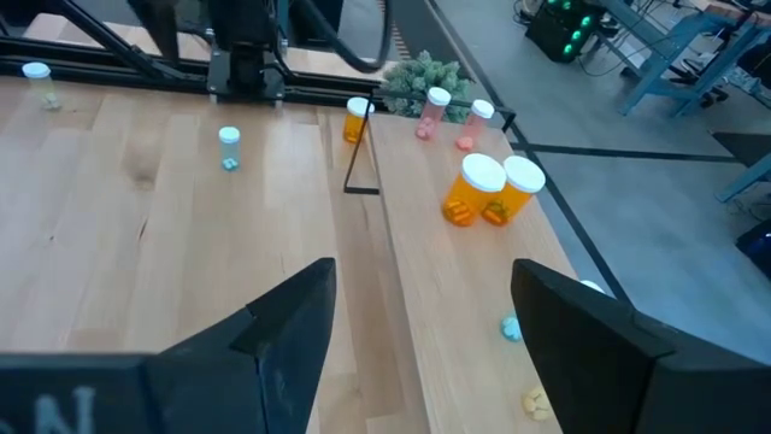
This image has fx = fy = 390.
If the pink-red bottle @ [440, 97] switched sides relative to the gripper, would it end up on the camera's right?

no

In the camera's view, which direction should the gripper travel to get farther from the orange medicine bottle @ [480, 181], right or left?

left

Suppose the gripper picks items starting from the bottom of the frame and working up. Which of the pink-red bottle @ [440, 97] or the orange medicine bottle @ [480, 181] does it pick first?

the orange medicine bottle

